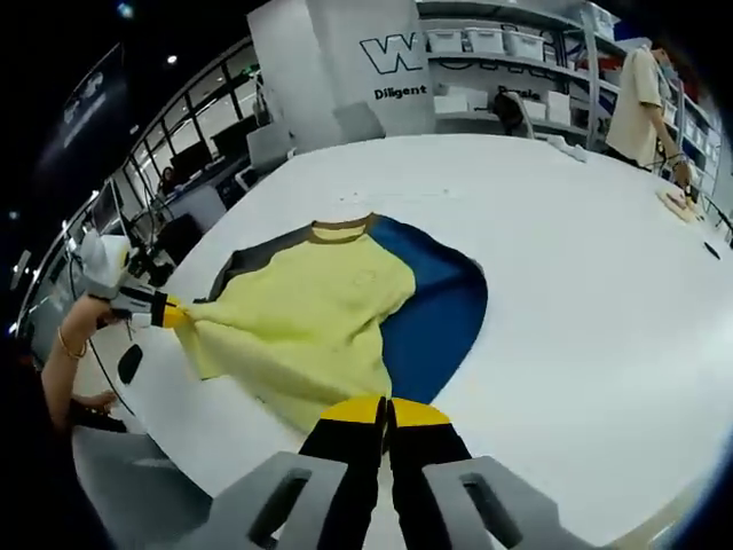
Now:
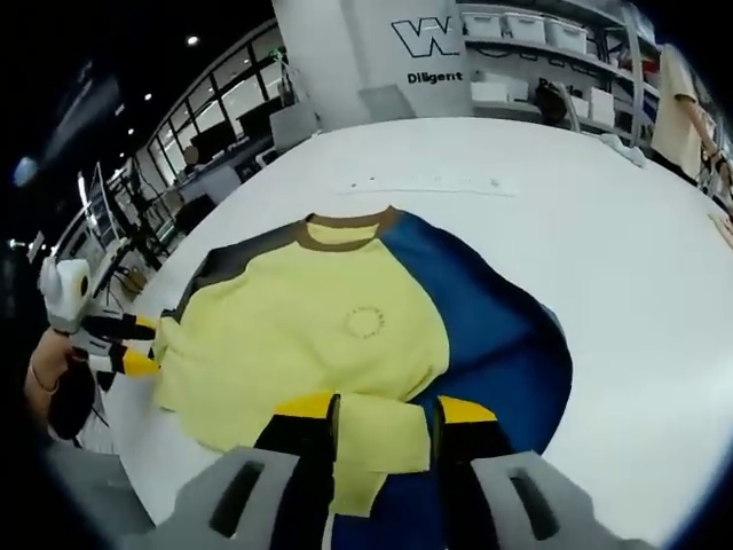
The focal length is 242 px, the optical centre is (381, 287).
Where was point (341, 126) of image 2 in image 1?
[319, 146]
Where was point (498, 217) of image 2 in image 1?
[446, 214]
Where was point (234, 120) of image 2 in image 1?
[208, 140]
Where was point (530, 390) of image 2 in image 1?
[467, 301]
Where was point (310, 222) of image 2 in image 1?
[315, 227]
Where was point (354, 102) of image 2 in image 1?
[327, 120]
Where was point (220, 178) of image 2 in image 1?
[201, 197]
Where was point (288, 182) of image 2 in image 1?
[284, 198]
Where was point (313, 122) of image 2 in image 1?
[287, 140]
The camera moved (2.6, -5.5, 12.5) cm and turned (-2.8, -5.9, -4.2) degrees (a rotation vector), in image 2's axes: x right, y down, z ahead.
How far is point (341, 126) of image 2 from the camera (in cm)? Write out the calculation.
Same point in image 1: (319, 146)
Lens distortion: too large to triangulate
Depth by eye ~ 196.1 cm
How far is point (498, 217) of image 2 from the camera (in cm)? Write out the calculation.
Same point in image 1: (446, 214)
Lens distortion: too large to triangulate
Depth by eye ~ 25.4 cm
